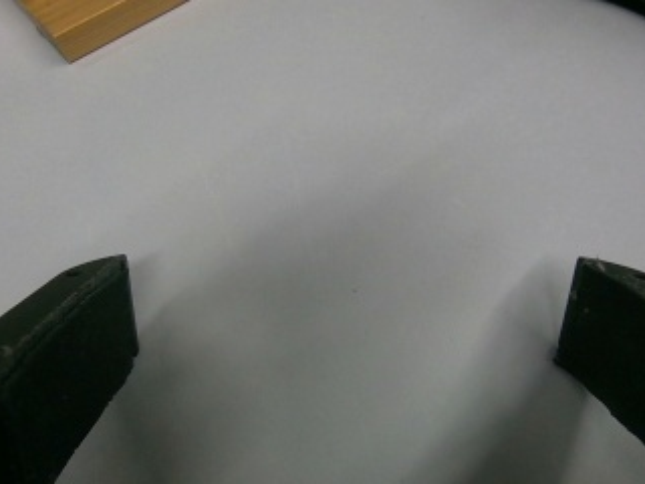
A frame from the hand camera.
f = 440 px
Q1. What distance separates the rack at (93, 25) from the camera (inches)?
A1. ~5.1 inches

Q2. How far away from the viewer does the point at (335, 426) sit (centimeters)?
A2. ~9.2 centimeters

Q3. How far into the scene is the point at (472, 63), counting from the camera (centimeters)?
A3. ~13.9 centimeters

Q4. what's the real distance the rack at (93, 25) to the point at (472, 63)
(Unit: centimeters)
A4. ~11.7 centimeters

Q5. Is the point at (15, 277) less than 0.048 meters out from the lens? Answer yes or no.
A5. no

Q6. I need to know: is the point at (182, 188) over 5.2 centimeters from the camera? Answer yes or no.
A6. yes

